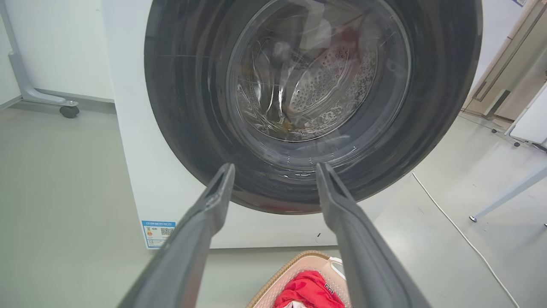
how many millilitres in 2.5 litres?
2500 ml

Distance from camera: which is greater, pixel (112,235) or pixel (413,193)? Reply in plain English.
pixel (413,193)

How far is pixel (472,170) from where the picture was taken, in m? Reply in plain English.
Roughly 1.576 metres.

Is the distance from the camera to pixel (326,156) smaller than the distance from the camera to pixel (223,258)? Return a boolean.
true

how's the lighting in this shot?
Bright and fairly even

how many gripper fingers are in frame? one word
Two

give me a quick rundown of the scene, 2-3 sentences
A white front-loading washing machine with a big dark round door ring fills the upper middle of the view. Below it is a pinkish basket with something red in it, and two grey gripper fingers reach in from the bottom. The floor is pale and smooth, with a caster wheel at the left and a thin white cable on the right.

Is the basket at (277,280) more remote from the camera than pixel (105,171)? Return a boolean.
false

